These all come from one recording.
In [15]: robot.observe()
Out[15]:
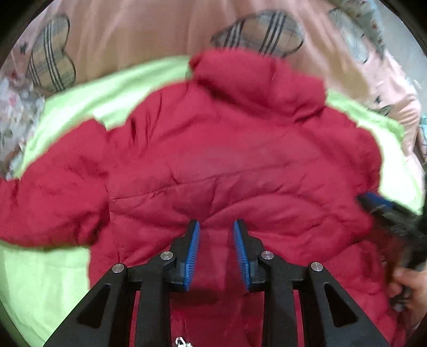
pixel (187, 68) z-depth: 246 millimeters
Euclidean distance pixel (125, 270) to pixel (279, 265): 74 millimeters
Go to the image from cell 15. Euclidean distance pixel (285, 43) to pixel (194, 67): 202 millimeters
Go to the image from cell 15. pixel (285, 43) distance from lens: 225 millimeters
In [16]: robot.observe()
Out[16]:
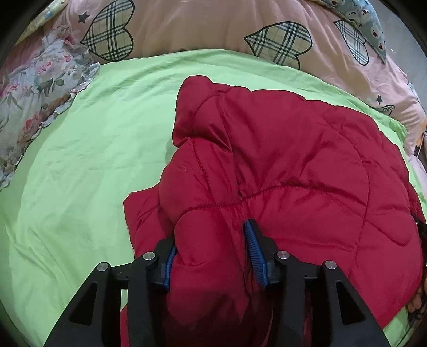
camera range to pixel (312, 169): 123 millimeters
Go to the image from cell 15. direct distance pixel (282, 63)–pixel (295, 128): 130 millimeters
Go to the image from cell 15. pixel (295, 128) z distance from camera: 209 millimeters
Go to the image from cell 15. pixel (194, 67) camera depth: 200 millimeters
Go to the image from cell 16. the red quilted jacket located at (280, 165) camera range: 126 millimeters
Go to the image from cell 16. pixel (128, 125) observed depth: 240 millimeters
